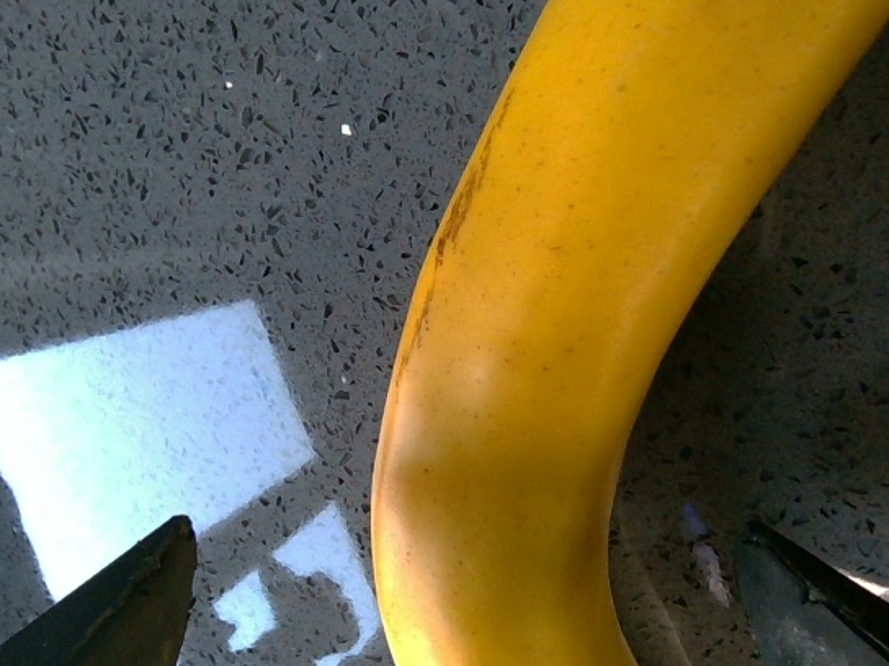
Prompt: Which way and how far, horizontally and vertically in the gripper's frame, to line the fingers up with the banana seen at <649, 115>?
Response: 20 millimeters right, 60 millimeters up

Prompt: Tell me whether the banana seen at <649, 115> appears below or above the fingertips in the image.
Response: above

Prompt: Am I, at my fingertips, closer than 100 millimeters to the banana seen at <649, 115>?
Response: yes

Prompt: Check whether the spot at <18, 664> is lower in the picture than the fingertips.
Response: yes

